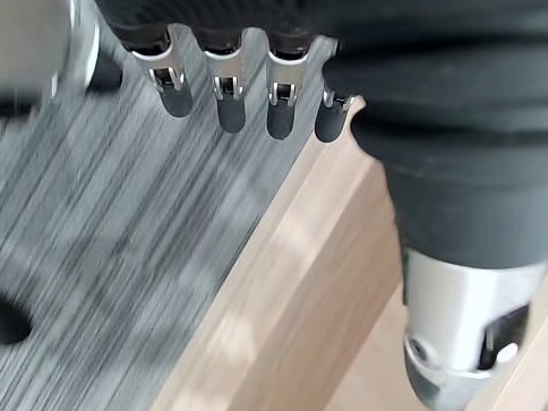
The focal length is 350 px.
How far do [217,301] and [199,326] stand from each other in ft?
0.202

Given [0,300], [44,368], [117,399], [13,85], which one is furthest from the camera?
[117,399]

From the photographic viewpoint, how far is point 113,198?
53.6 centimetres

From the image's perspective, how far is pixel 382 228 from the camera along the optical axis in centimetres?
67.3

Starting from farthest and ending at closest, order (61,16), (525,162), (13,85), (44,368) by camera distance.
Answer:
(44,368)
(61,16)
(13,85)
(525,162)

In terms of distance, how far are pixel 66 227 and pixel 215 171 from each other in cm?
24.4

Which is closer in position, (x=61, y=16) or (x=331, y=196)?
(x=61, y=16)

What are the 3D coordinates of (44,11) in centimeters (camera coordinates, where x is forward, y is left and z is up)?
(17.7, 11.7, 9.8)

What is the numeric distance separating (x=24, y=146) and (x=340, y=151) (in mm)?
477

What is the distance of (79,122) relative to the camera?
1.643 feet

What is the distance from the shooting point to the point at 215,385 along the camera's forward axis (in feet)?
1.990

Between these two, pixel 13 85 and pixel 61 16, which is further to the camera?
pixel 61 16

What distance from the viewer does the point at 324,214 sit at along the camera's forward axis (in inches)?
24.45

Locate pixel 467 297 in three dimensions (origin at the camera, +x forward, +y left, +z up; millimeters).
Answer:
(63, -33, -16)

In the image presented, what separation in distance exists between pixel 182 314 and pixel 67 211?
0.258m

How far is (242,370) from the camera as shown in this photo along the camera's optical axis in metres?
0.619

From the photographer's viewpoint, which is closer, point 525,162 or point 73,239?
point 525,162

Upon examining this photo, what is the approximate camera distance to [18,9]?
0.161 meters

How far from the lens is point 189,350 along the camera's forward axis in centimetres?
61.6

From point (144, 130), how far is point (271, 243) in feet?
0.883

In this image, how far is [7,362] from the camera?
517mm

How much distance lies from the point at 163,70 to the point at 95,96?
427 mm

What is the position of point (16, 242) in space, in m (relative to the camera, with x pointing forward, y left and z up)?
(0.497, 0.376, -0.055)
